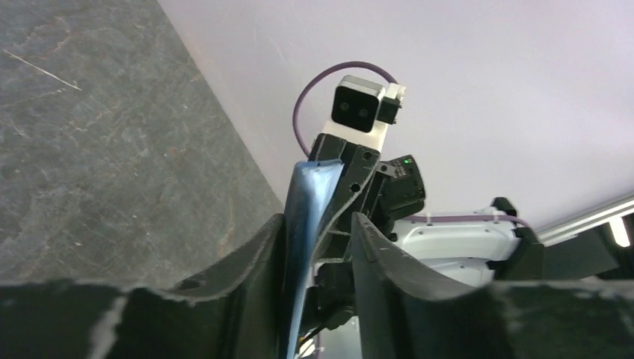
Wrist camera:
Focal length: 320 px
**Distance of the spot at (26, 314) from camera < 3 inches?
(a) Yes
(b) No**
a

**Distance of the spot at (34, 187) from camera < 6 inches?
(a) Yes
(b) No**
b

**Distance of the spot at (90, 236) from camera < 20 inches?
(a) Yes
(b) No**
a

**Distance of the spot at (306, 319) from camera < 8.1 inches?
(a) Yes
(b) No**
b

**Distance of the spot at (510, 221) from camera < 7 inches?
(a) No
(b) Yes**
a

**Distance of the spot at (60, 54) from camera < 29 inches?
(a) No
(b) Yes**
b

